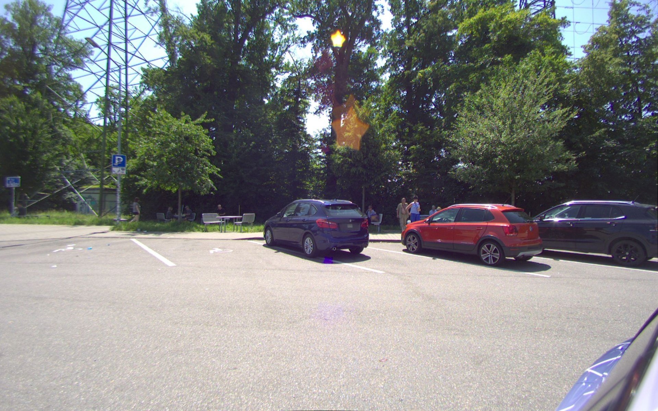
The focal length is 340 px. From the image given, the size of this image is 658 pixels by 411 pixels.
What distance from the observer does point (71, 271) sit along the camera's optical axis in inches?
278

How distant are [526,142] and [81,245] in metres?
18.3

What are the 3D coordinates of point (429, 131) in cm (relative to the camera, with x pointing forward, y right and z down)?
(2473, 760, -495)

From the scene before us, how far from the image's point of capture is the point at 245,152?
85.4 ft

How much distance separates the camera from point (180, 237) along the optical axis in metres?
13.6

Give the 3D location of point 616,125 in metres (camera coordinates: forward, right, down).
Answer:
(20.55, 17.63, -4.44)

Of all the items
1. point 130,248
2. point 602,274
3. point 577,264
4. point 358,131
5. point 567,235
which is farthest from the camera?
point 358,131

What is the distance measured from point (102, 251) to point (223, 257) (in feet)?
13.0

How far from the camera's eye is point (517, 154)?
15909mm

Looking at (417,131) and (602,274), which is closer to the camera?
(602,274)

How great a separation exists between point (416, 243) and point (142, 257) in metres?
7.72

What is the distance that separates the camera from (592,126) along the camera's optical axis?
20873mm

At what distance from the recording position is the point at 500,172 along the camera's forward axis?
17.3 m

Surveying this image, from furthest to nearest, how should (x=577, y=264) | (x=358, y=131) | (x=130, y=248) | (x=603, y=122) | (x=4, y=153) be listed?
1. (x=4, y=153)
2. (x=603, y=122)
3. (x=358, y=131)
4. (x=130, y=248)
5. (x=577, y=264)

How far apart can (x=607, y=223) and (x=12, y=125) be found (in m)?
38.0

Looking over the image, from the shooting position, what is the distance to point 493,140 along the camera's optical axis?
662 inches

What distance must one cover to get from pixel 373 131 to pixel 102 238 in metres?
13.3

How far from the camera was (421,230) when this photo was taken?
1010 cm

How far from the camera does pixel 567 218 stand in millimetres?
9411

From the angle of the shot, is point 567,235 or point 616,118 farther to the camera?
point 616,118

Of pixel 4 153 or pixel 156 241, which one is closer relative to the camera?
pixel 156 241

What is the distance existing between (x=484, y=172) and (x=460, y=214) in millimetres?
10127

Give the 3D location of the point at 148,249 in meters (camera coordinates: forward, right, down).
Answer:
(10.45, -5.42, 1.41)
